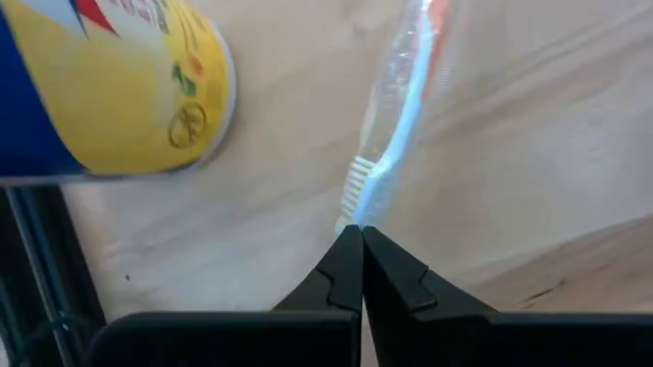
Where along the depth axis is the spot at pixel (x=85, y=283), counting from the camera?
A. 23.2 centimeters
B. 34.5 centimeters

A

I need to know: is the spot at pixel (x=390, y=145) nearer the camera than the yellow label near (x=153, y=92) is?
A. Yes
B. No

B

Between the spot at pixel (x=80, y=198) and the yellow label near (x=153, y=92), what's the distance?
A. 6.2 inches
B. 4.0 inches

A

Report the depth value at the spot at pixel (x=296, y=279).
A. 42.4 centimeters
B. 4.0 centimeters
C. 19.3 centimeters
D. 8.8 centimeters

C

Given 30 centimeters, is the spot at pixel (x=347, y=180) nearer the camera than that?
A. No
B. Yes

B

